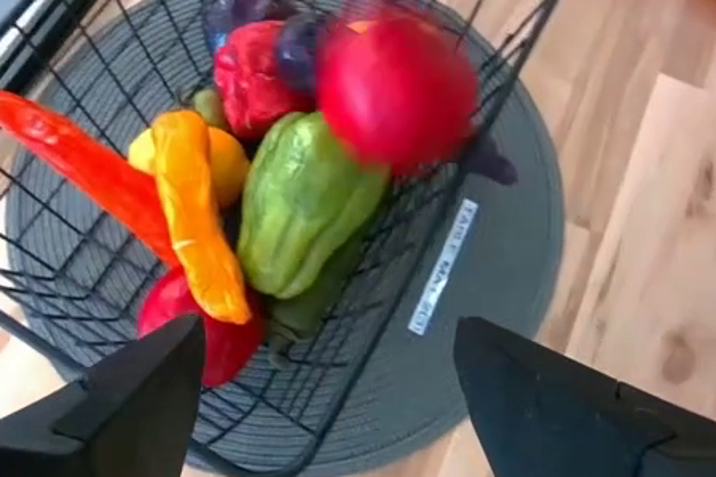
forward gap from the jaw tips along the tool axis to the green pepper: 14.8 cm
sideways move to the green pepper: 0.4 cm left
